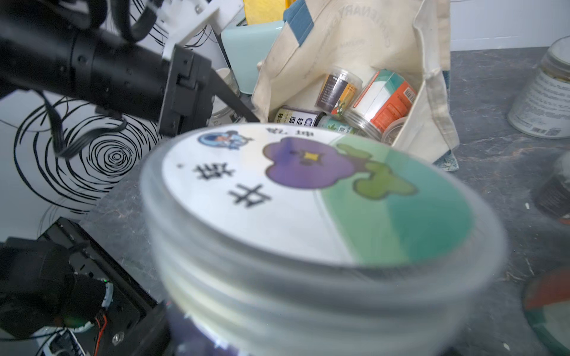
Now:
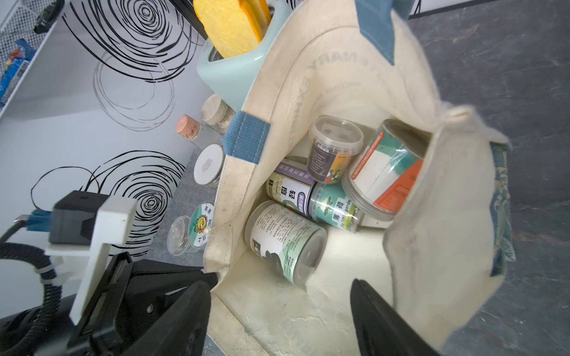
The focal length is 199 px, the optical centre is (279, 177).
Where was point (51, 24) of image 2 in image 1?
out of view
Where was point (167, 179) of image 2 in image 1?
[142, 139]
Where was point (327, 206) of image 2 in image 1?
[331, 129]
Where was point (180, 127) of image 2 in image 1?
hidden
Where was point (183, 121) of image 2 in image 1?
hidden
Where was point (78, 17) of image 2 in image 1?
out of view
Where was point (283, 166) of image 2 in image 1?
[293, 105]
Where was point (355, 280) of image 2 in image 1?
moved
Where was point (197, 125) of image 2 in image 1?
hidden
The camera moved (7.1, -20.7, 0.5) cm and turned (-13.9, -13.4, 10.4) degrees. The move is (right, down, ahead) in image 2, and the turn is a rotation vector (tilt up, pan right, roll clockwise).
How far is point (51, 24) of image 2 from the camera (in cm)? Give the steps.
Same point in image 1: out of view, so can't triangulate
Depth ≈ 35.6 cm
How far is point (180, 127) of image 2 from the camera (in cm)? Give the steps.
Same point in image 1: hidden, so can't triangulate
Depth ≈ 48.2 cm
